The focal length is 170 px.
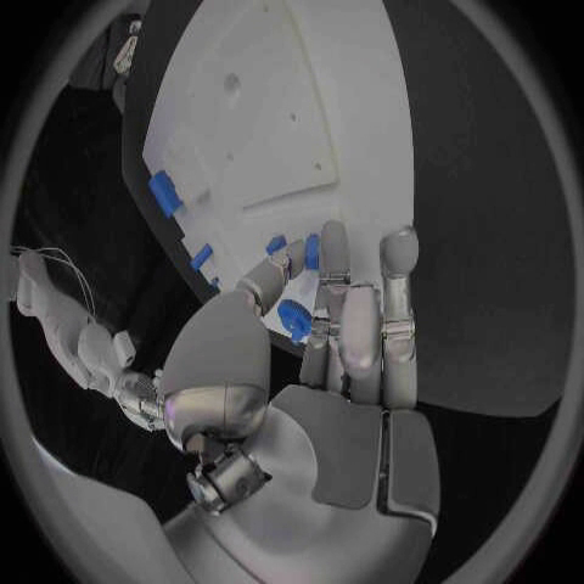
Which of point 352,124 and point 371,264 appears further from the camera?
point 371,264

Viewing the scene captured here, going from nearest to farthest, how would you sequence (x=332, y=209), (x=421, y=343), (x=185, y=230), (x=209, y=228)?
1. (x=332, y=209)
2. (x=421, y=343)
3. (x=209, y=228)
4. (x=185, y=230)

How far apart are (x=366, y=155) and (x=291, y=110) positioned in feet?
0.168

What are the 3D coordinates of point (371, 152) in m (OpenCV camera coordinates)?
(0.046, -0.067, 0.078)

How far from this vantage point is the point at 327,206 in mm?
114

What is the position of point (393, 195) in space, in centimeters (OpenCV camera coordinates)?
(6.3, -5.0, 8.6)

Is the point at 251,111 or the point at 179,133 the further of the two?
the point at 179,133

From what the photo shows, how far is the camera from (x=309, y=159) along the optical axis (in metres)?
0.093

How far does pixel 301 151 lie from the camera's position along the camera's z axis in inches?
3.61

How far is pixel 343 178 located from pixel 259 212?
8.8cm

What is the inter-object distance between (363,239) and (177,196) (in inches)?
10.51

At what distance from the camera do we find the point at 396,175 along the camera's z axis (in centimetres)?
7.8

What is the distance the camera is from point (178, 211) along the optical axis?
0.248 meters

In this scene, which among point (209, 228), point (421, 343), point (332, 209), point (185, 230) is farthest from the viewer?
point (185, 230)

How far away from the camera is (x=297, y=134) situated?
0.085 meters

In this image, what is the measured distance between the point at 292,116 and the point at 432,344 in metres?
0.223

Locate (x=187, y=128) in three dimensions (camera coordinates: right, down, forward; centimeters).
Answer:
(-11.4, -14.0, 11.8)

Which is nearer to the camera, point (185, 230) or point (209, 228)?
point (209, 228)

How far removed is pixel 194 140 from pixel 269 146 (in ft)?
0.346

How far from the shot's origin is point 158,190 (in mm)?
177

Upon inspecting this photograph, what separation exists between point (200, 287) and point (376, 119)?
622 mm

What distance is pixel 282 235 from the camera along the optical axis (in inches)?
5.81

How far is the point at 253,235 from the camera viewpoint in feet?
0.584
